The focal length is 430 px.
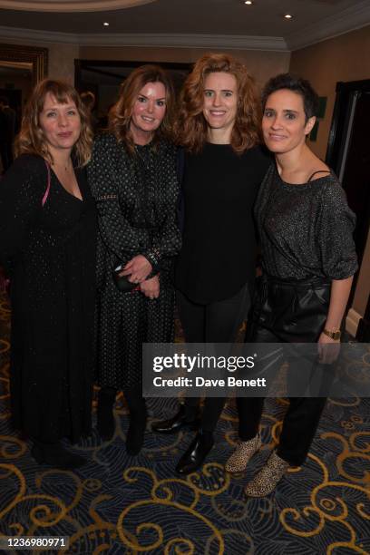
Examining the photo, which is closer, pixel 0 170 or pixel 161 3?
pixel 161 3

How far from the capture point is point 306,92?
1631 mm

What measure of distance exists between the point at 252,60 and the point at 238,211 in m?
5.28

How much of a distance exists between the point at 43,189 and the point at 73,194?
0.48ft

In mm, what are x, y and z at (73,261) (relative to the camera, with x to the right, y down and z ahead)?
(-460, -65, 1782)

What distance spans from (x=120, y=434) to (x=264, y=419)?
88 centimetres

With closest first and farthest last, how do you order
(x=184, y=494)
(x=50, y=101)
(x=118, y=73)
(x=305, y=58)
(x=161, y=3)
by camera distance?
1. (x=50, y=101)
2. (x=184, y=494)
3. (x=161, y=3)
4. (x=305, y=58)
5. (x=118, y=73)

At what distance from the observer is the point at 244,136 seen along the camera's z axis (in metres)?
1.81

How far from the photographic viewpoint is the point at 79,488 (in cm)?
201

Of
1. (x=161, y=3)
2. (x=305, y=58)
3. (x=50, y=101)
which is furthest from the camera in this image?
(x=305, y=58)

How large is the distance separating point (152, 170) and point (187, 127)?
0.77 feet

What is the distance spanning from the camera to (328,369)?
71.4 inches

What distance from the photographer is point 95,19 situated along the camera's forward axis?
5766 millimetres

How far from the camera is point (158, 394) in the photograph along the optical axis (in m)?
2.78

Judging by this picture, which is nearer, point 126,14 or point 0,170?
point 126,14

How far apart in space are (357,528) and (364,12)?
4153 millimetres

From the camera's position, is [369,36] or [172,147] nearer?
[172,147]

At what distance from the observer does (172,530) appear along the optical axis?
6.03ft

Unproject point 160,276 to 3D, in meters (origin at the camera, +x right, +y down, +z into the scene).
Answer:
(-0.12, -0.01, 2.01)

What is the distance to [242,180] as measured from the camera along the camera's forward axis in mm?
1814

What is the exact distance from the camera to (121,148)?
1818 mm

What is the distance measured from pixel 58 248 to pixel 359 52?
3.79 meters

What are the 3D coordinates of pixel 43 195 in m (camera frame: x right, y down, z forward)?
(-0.53, -0.31, 1.63)
